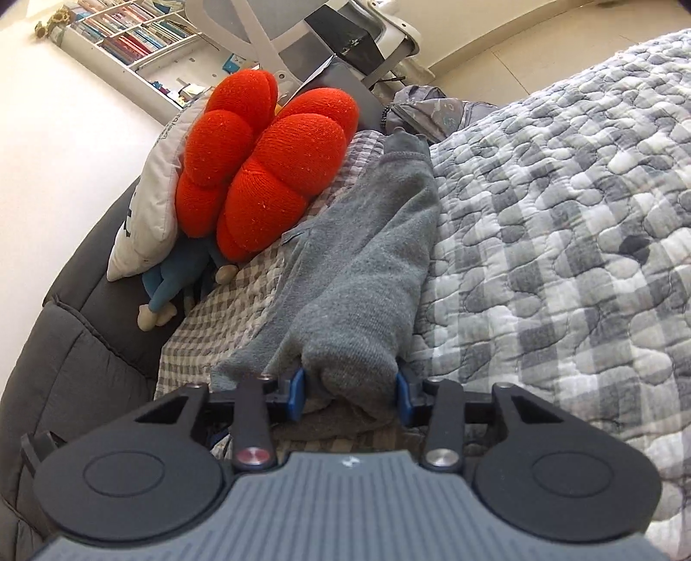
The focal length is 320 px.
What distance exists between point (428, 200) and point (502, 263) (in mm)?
74

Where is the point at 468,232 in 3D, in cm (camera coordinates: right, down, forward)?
(7.2, -3.2, 18.0)

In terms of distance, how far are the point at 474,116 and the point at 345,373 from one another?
72.2 cm

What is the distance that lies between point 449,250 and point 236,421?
0.15 m

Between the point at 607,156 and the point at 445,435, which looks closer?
the point at 445,435

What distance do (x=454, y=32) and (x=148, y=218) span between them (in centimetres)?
201.6

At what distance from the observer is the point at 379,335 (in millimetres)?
123

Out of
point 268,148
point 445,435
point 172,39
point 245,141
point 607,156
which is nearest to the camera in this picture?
point 445,435

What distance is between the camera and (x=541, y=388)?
0.321ft

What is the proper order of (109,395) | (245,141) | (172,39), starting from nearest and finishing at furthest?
(245,141)
(109,395)
(172,39)

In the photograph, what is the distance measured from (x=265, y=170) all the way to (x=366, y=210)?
0.27 m

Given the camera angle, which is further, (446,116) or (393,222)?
(446,116)

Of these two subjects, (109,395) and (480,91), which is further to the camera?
(480,91)

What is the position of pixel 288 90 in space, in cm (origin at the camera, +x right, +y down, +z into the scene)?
(-16.8, -55.3, 77.9)

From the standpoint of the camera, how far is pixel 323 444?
136mm

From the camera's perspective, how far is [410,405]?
9.1 centimetres

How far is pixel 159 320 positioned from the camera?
622 millimetres

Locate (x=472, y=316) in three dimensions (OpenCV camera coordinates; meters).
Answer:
(0.059, 0.014, 0.143)

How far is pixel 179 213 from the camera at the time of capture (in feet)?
1.64

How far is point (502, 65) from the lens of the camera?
1205mm

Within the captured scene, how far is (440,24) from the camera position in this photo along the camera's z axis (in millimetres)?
1424

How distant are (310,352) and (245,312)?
0.34m

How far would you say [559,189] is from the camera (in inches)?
5.58
